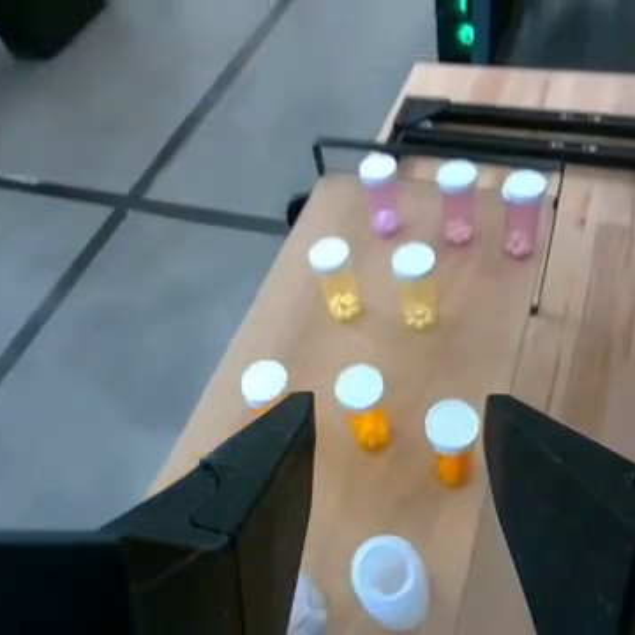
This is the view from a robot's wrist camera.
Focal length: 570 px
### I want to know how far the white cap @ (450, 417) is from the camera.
285 millimetres

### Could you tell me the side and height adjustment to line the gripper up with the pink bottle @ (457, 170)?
right 57 millimetres; up 20 millimetres

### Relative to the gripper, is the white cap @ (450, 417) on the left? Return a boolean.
false

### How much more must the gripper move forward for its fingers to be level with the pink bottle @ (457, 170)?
308 millimetres

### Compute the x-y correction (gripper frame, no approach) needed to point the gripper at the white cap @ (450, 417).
right 35 millimetres; down 86 millimetres

